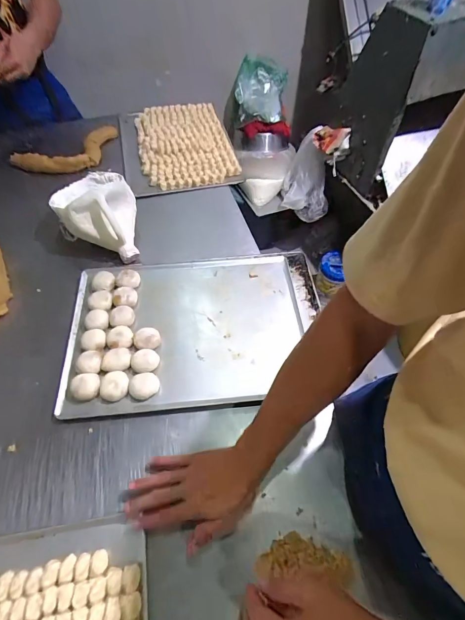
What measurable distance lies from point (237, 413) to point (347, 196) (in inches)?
52.08

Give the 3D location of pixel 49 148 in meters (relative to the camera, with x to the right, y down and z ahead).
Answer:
(-0.702, -0.620, 1.294)

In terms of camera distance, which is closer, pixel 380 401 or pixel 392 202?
pixel 392 202

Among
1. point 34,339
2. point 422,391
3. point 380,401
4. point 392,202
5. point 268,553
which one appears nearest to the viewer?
point 392,202

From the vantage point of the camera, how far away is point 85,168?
102.7 cm

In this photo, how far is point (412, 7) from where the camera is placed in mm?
975

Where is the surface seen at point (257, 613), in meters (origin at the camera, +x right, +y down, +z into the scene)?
(0.027, 0.321, 0.348)

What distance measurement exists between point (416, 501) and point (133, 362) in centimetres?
48.6

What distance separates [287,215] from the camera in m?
1.81

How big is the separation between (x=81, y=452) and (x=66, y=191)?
65.5 centimetres

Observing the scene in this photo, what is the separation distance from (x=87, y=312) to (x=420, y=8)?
1247 millimetres

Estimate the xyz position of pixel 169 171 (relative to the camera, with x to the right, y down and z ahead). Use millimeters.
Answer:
(-191, -419, 1016)

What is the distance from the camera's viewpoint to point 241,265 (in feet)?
2.57

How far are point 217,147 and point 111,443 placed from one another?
0.92 metres

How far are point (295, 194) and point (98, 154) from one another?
930mm

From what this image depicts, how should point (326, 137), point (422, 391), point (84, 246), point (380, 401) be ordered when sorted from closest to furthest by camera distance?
point (422, 391)
point (380, 401)
point (84, 246)
point (326, 137)

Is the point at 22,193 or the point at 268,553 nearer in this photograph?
the point at 268,553

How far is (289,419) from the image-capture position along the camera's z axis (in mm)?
453

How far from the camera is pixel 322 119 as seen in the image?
174.0 centimetres

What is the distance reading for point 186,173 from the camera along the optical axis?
1.00m

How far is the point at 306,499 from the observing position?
1.700 feet

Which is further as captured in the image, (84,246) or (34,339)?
(84,246)

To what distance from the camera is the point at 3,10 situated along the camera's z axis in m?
0.97
